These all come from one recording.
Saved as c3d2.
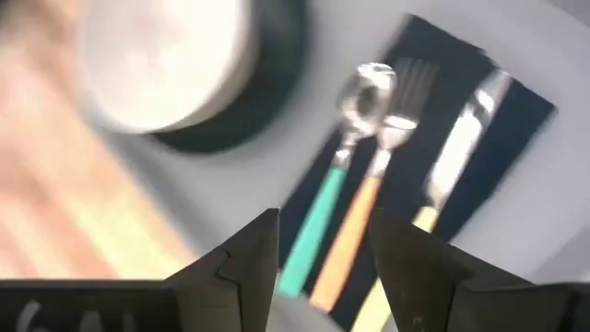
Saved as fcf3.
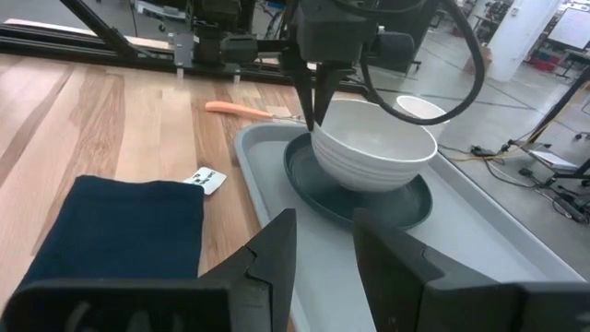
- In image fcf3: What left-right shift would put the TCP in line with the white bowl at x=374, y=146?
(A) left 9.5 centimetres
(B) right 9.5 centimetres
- B
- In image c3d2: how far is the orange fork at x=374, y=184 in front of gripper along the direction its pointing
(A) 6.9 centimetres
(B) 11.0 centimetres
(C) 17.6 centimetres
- B
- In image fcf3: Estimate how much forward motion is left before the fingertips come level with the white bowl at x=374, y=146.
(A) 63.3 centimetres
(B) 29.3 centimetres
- B
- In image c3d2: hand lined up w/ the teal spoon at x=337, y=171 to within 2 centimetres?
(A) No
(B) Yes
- A
